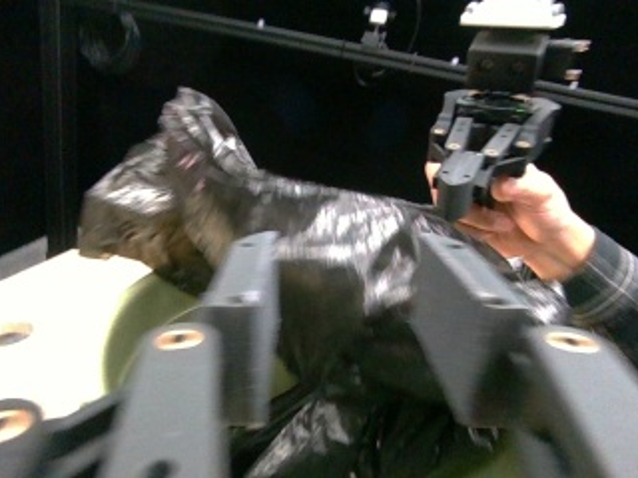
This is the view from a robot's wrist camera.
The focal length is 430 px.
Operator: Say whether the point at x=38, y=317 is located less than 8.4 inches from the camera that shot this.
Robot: Nope.
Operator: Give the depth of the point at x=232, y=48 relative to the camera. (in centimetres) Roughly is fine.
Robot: 135
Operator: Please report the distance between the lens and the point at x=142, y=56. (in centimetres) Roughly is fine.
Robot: 144
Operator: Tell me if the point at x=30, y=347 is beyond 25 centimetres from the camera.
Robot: Yep.
